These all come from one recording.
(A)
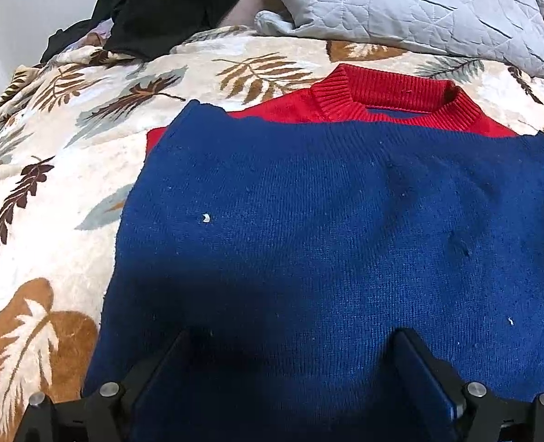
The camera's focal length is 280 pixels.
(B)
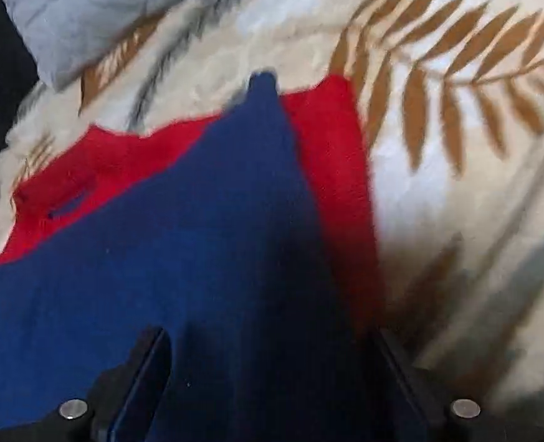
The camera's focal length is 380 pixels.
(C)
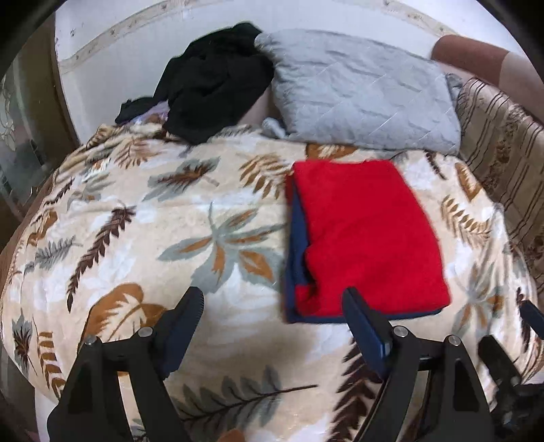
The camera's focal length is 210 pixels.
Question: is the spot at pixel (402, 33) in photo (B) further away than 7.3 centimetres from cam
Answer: yep

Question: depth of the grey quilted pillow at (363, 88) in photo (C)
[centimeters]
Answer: roughly 36.0 centimetres

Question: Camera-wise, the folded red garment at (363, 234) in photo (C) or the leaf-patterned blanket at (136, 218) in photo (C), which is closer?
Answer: the folded red garment

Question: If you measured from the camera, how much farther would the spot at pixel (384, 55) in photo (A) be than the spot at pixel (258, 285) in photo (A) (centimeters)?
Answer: roughly 20.4 centimetres

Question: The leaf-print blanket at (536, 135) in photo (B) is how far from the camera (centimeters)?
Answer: roughly 11.9 centimetres

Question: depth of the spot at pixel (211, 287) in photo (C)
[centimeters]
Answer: roughly 22.1 centimetres

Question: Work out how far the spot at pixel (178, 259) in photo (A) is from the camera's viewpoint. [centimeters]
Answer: roughly 12.0 centimetres

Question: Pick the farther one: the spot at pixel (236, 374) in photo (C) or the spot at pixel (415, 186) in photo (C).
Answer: the spot at pixel (415, 186) in photo (C)

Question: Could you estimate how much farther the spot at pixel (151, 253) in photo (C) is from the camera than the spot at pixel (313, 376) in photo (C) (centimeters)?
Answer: roughly 9.0 centimetres

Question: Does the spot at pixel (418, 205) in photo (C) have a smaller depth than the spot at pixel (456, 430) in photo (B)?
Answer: nope

